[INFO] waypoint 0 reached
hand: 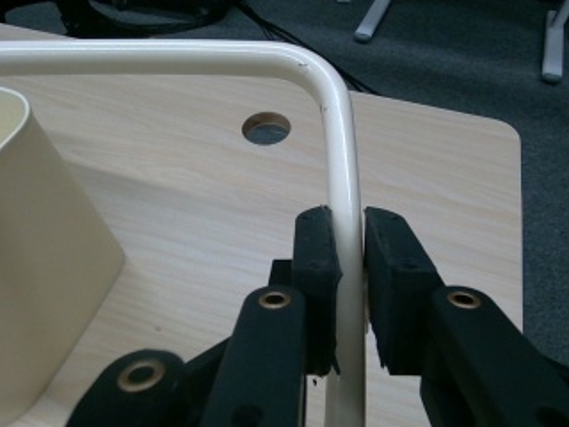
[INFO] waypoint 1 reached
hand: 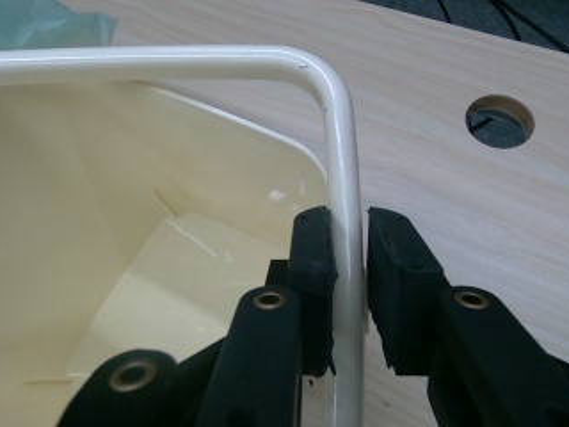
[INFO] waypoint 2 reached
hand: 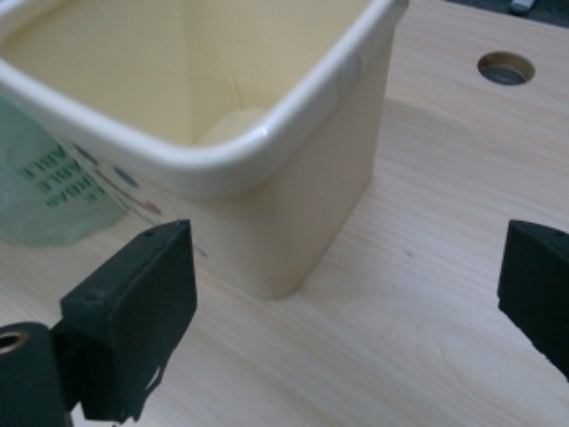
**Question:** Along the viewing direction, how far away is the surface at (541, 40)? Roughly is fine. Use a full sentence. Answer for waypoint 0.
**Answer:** The camera is separated from the surface at (541, 40) by 1.58 meters.

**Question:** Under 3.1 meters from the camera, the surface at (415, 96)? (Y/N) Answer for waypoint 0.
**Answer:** Y

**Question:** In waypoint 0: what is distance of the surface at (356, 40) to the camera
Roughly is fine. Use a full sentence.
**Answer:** Looking through the camera, the surface at (356, 40) is about 1.61 meters away.

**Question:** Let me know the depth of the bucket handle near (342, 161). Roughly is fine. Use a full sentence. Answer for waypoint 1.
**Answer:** The z-distance from the camera to the bucket handle near (342, 161) is 0.10 meters.

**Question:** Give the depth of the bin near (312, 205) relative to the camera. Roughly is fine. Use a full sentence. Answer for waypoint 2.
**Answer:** The bin near (312, 205) has a depth from the camera of 0.20 meters.

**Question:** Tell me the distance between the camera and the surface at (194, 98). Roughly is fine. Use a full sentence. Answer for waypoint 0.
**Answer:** Measured from the camera, the surface at (194, 98) is 0.43 meters away.

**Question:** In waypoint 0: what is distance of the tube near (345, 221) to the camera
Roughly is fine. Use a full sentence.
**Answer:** The photo places the tube near (345, 221) at a depth of 0.10 meters.

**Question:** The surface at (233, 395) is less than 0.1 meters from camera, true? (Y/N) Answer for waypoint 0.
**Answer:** Y

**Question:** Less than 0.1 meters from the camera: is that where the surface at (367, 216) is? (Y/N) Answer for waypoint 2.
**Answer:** N

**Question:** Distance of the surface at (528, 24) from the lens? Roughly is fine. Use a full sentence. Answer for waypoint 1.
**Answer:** The depth of the surface at (528, 24) is 1.10 meters.

